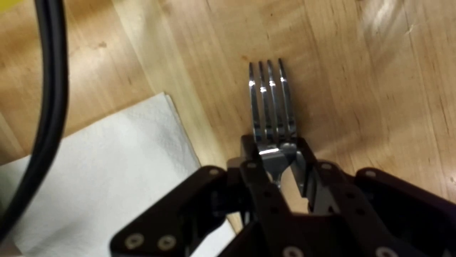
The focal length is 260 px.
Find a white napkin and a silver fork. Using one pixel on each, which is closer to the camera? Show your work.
White napkin: at (125, 159), depth ≈ 18.4 cm
Silver fork: at (274, 137), depth ≈ 16.0 cm
Compare the depths: 16.0 < 18.4
Closer to the camera: silver fork
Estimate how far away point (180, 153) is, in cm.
18.0
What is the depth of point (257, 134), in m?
0.161
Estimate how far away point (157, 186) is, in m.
0.188
